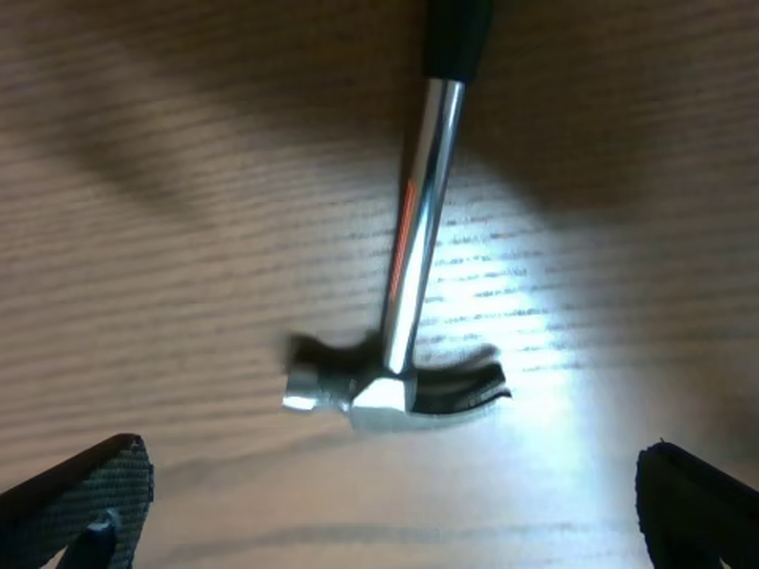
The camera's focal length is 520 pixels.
Q: the hammer at (x=362, y=380) vs the shiny metal shaft at (x=443, y=105), which is further away
A: hammer
Q: If you measured the shiny metal shaft at (x=443, y=105) with a tape, what would you get along its longest side (cm)? Leave out the unit.
A: 8.0
Q: How wide does the shiny metal shaft at (x=443, y=105) measure (cm)? Leave out the unit.
A: 1.0
